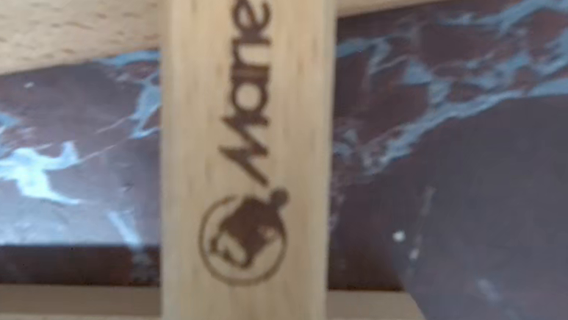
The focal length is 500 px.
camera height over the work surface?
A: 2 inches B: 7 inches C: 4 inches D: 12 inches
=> C: 4 inches
